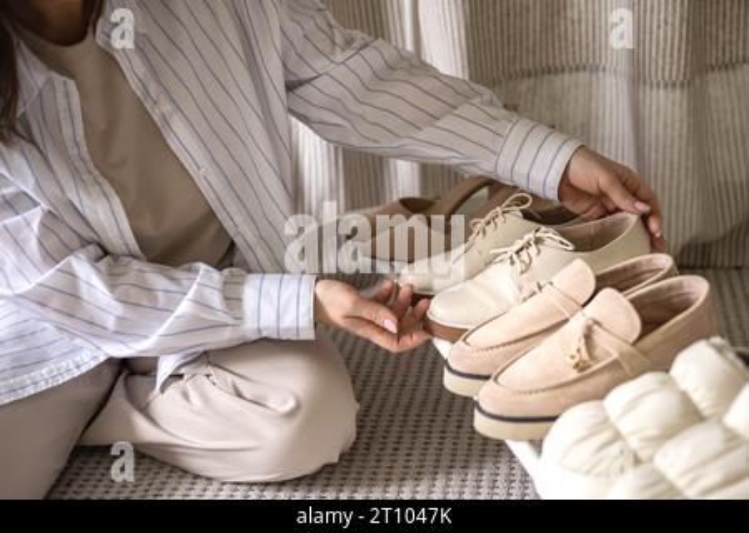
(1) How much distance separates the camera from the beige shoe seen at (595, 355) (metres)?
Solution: 1.47 m
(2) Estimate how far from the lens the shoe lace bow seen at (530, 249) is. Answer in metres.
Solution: 1.65 m
